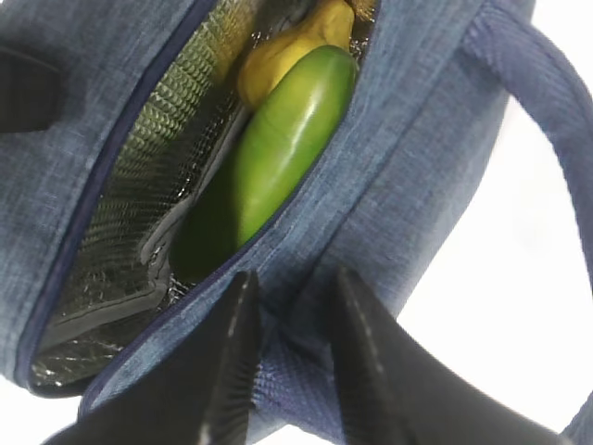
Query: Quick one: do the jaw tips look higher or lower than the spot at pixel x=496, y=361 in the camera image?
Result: The jaw tips are higher in the camera image.
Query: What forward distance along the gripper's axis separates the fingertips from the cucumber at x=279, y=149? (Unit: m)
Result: 0.119 m in the pointing direction.
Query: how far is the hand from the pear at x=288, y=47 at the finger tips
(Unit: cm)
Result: The gap is 16.0 cm.
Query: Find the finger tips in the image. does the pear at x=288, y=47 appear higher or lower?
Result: The pear at x=288, y=47 is higher in the image.
